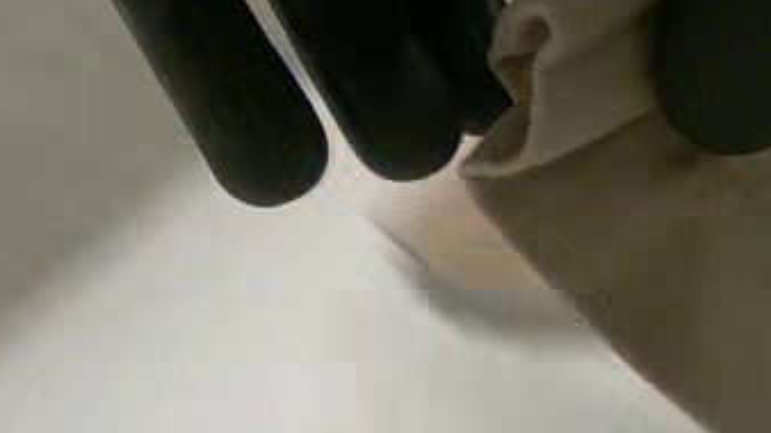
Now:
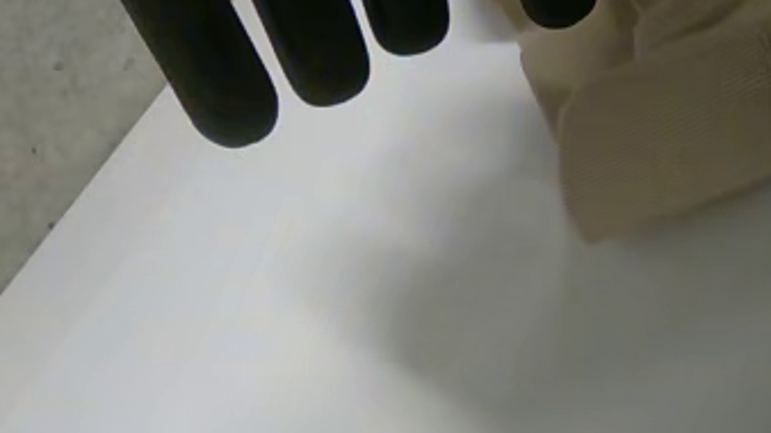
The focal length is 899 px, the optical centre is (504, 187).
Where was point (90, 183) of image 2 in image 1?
[108, 232]
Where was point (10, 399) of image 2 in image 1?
[34, 388]
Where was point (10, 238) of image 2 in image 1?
[42, 259]
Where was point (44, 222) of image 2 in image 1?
[69, 252]
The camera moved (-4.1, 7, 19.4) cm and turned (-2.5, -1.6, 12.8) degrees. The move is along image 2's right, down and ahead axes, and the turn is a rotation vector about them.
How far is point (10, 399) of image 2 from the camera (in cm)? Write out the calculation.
Same point in image 1: (34, 388)
Lens distortion: small
Without the rotation = (34, 388) rotated by (2.5, 1.6, -12.8) degrees = (120, 439)
Disparity in x = 120 - 10 = 110 px
Pixels from centre = 120 - 504 = -384 px
Depth = (focal length · move right - pixels from centre · move ahead) / disparity = (899 · (-4.1) - (-384) · 19.4) / 110 = (-3685.9 - (-7449.6)) / 110 = 3763.7 / 110 = 34.2 cm
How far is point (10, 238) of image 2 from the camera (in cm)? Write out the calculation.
Same point in image 1: (42, 259)
Lens distortion: small
Without the rotation = (42, 259) rotated by (2.5, 1.6, -12.8) degrees = (98, 315)
Disparity in x = 98 - 10 = 88 px
Pixels from centre = 98 - 504 = -406 px
Depth = (focal length · move right - pixels from centre · move ahead) / disparity = (899 · (-4.1) - (-406) · 19.4) / 88 = (-3685.9 - (-7876.4)) / 88 = 4190.5 / 88 = 47.6 cm
